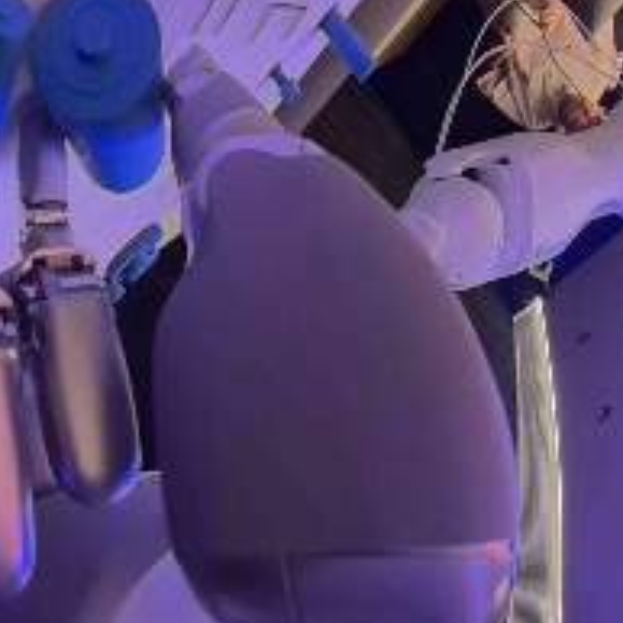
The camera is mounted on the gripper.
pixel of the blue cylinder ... (x=108, y=79)
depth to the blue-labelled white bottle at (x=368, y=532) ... Not in this picture
